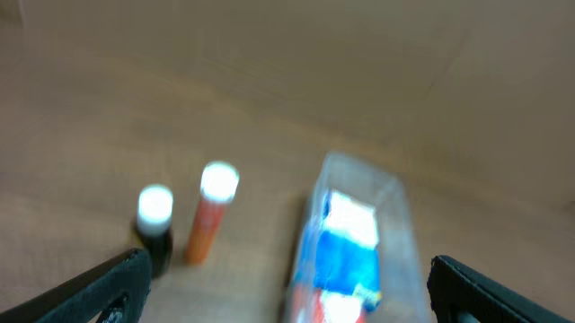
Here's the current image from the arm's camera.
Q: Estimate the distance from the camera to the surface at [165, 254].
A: Approximately 291mm.
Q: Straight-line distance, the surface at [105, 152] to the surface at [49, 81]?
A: Approximately 203mm.
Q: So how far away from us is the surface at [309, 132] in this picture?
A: Approximately 695mm.
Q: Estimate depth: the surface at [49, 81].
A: Approximately 500mm.
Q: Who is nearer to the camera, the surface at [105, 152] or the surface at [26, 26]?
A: The surface at [105, 152].
